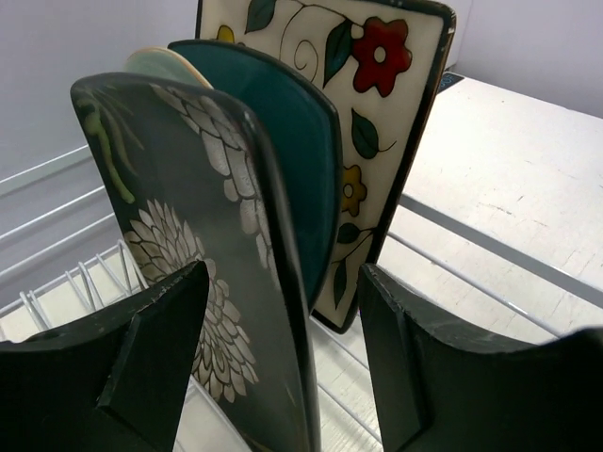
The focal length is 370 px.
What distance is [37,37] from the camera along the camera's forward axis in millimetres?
247

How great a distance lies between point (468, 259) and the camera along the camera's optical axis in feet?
1.11

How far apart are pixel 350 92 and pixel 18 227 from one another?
28.0cm

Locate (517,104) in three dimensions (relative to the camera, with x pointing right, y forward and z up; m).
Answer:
(0.330, 0.540, 0.185)

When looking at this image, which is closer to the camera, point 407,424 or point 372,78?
point 407,424

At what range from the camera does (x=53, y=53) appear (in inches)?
10.11

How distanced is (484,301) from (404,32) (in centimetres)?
22.7

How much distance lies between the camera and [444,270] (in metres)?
0.33

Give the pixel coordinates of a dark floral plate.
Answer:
[189,208]

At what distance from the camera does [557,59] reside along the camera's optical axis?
21.72 inches

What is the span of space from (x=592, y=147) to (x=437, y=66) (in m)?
0.42

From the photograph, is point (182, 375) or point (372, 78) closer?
point (182, 375)

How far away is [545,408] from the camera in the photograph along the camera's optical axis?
0.137 feet

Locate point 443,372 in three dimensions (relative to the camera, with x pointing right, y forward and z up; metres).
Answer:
(0.025, 0.062, -0.024)

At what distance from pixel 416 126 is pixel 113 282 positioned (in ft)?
0.93

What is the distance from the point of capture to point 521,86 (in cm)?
60.2

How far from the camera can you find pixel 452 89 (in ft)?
1.89

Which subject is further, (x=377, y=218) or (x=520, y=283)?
(x=520, y=283)
